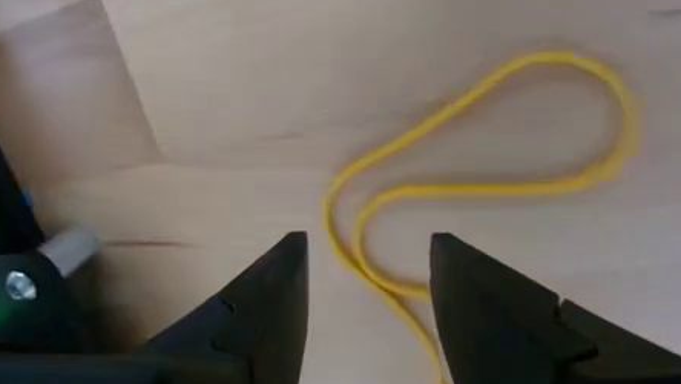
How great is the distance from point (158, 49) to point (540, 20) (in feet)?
0.295

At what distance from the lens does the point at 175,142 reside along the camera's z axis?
0.437 feet

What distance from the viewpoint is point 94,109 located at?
0.134m

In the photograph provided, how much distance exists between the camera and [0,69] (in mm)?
136

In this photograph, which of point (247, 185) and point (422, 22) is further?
point (247, 185)

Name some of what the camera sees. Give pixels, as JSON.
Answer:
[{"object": "yellow rubber band", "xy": [486, 178]}]

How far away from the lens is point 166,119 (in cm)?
13.1

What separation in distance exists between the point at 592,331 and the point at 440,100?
0.061m

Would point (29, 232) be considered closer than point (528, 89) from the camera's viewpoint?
No

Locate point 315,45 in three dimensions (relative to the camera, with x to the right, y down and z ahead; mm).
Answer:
(-6, -34, 114)

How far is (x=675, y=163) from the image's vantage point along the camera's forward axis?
10.9 centimetres

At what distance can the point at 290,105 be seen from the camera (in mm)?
122

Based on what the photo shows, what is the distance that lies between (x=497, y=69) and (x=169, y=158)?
0.088m

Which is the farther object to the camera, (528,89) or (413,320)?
(413,320)

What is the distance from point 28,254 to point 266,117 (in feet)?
0.258

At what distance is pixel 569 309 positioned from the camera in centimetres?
7.3

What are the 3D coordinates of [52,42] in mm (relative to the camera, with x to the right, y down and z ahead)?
(-79, -41, 128)

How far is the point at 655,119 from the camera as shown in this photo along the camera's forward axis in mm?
106
